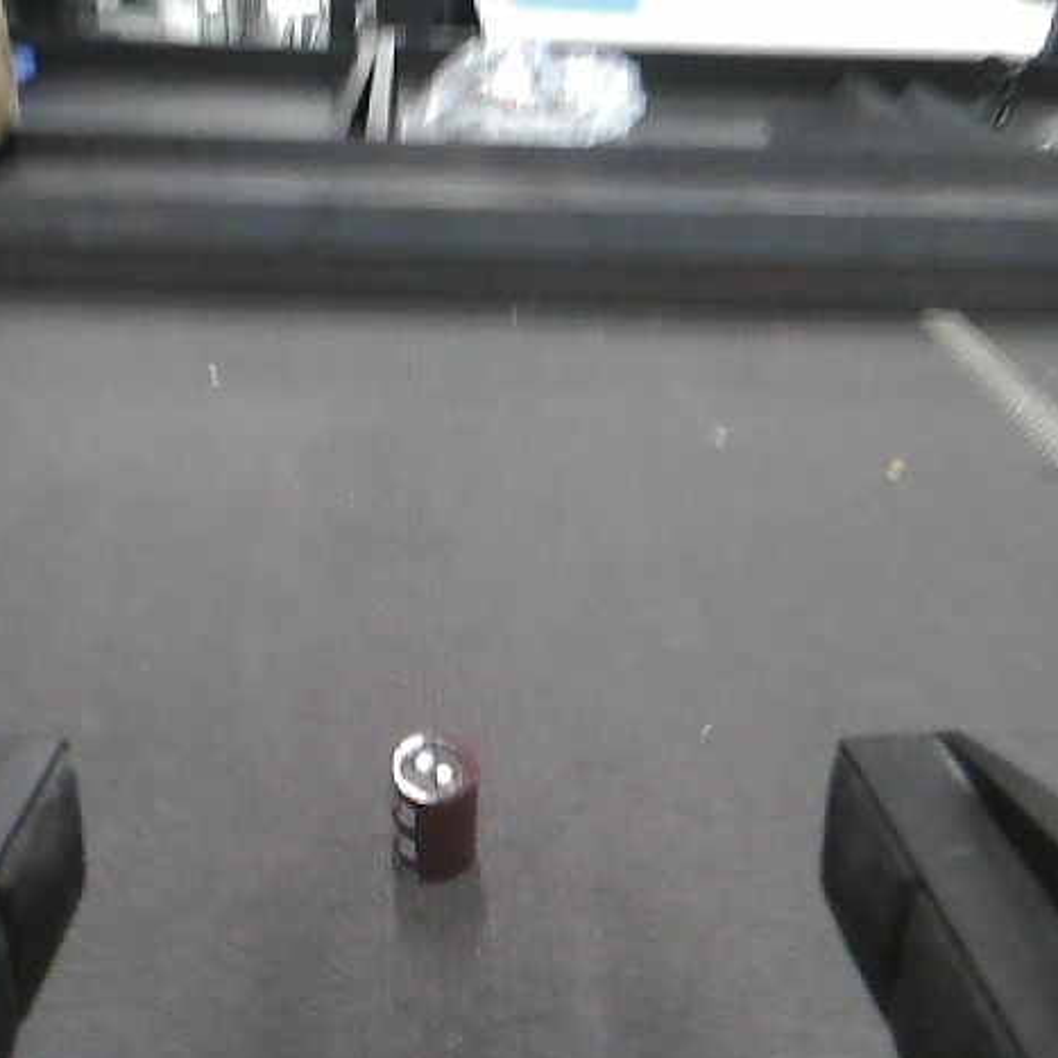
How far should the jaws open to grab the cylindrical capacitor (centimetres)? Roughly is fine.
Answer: 3
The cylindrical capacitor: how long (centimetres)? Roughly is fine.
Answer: 5
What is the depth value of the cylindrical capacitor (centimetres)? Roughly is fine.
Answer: 38
